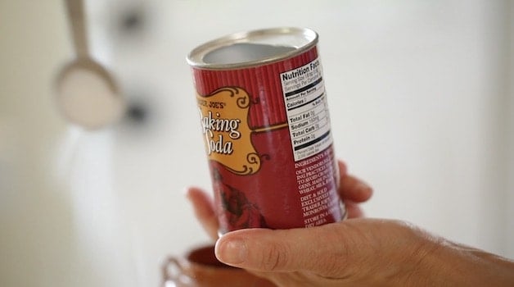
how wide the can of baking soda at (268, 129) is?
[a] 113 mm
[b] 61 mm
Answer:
[b]
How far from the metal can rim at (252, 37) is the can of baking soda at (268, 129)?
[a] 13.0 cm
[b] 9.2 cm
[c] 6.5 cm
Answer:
[c]
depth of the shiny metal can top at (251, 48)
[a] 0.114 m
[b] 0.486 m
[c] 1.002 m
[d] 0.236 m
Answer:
[b]
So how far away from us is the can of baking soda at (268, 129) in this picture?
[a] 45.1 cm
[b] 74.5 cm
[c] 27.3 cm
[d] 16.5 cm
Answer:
[a]
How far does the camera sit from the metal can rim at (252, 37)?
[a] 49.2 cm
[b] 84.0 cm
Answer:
[a]
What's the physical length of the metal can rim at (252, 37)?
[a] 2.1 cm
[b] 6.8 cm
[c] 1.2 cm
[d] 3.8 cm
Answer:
[b]
